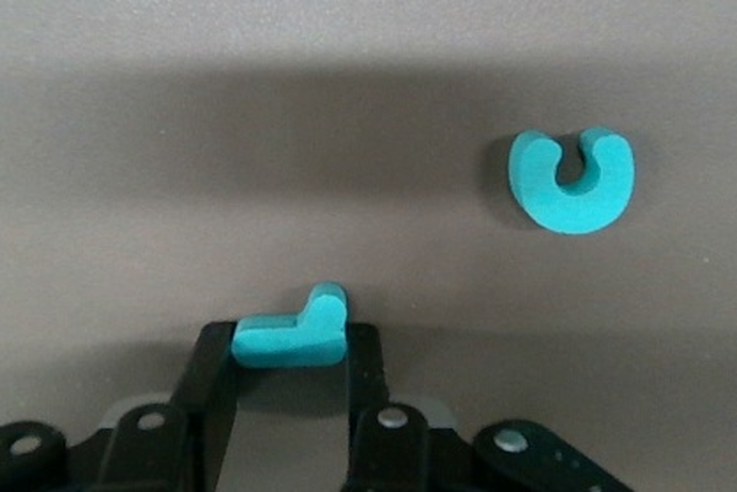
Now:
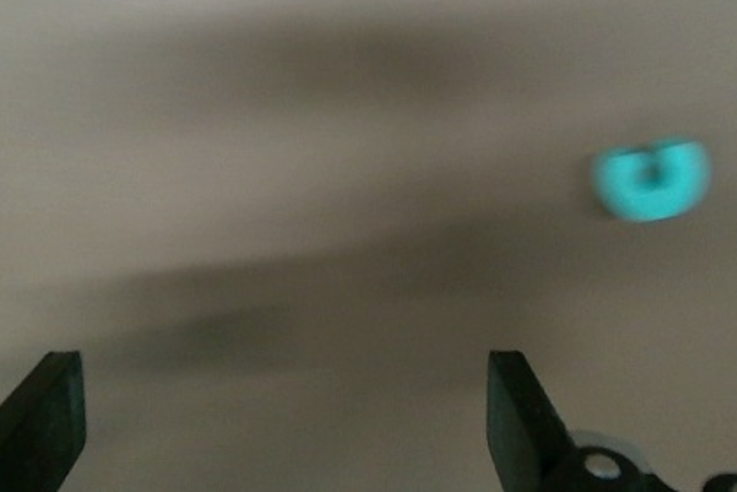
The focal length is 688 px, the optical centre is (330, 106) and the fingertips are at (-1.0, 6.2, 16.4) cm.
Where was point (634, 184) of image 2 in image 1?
[552, 181]
